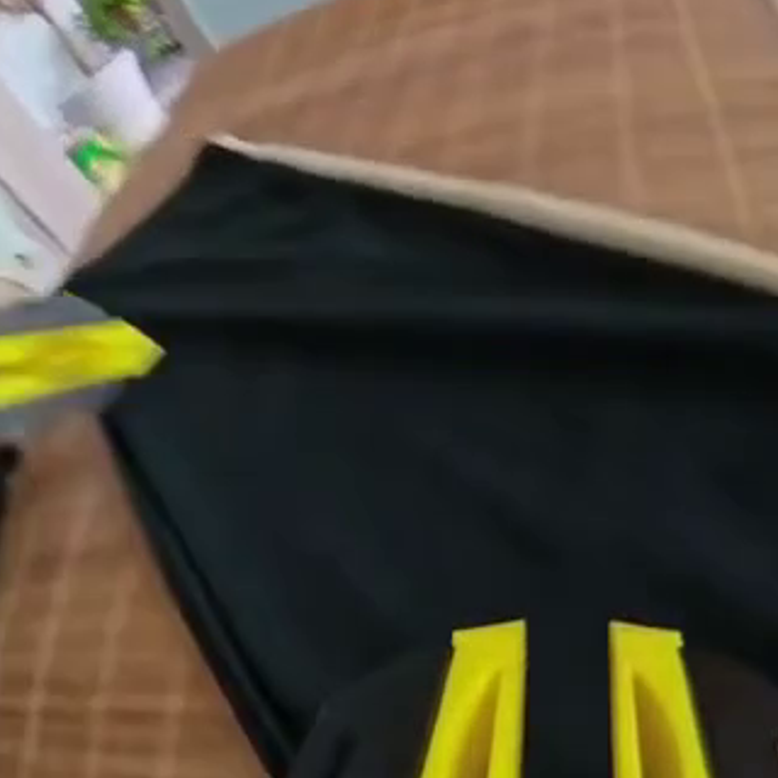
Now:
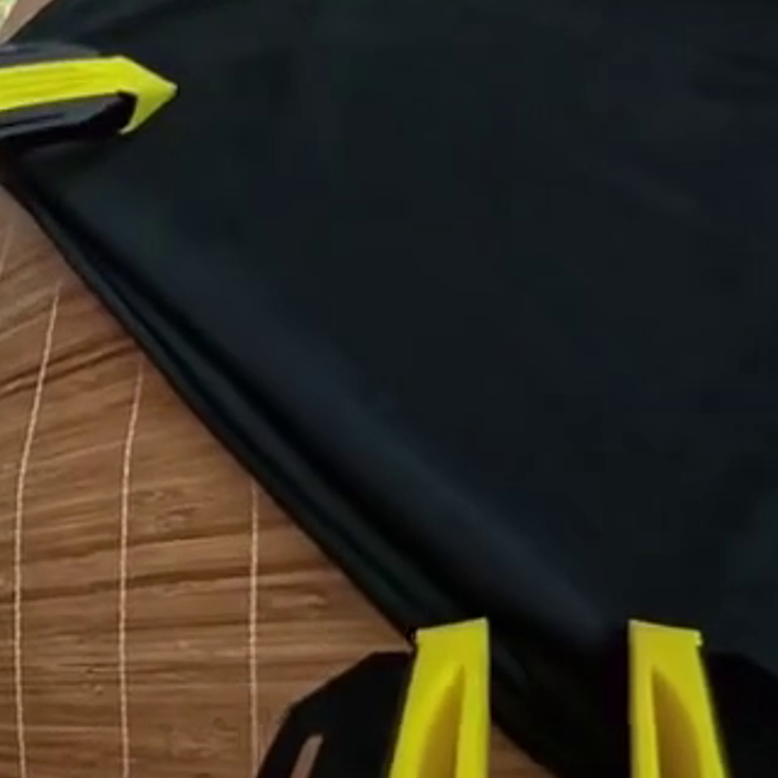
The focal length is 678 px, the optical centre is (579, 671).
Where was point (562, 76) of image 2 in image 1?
[397, 385]
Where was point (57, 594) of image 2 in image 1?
[70, 717]
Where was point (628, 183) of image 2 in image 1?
[415, 473]
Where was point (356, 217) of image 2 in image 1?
[261, 490]
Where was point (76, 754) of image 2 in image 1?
out of view
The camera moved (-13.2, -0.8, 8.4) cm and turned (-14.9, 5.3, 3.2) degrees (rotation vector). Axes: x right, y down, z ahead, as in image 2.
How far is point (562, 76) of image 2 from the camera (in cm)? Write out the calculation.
Match in image 1: (397, 385)
Lens distortion: too large to triangulate
Depth ≈ 19.6 cm
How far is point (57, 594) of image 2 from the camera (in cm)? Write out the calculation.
Match in image 1: (70, 717)
Lens distortion: too large to triangulate
Depth ≈ 23.4 cm
